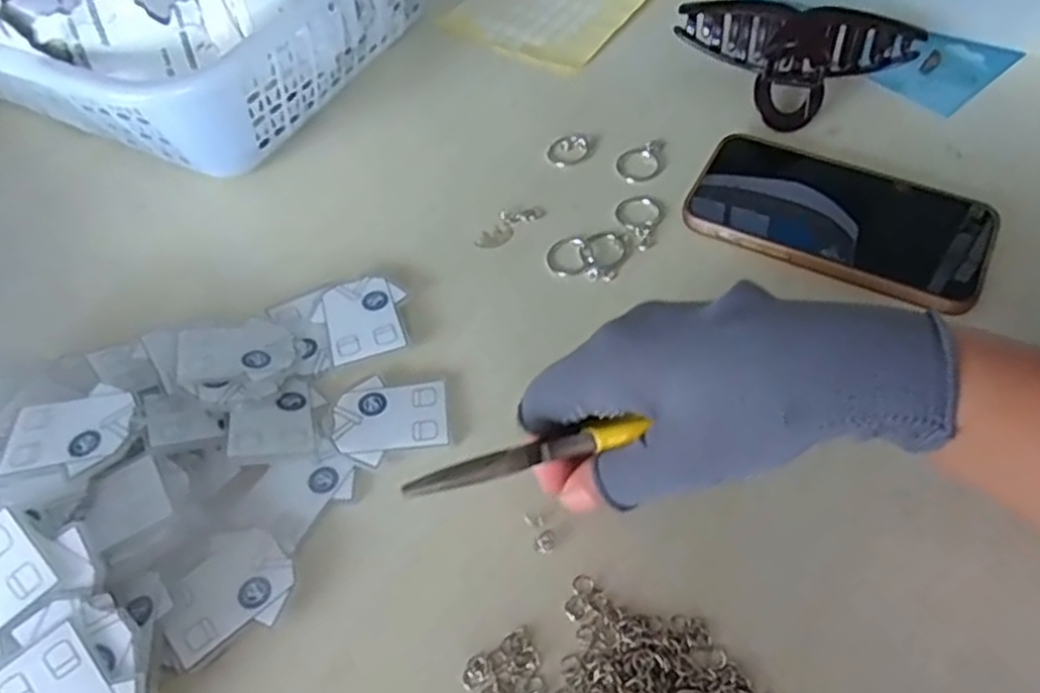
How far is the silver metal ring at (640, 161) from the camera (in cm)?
43.2
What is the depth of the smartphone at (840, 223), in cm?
38.5
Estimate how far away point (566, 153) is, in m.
0.434
